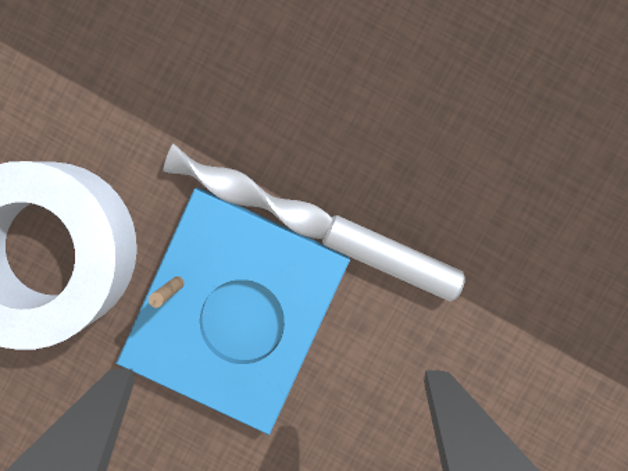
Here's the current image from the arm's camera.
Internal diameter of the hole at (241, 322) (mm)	27 mm
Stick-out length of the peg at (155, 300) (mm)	23 mm
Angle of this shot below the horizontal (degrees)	83 degrees
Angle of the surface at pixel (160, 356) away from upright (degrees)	90 degrees
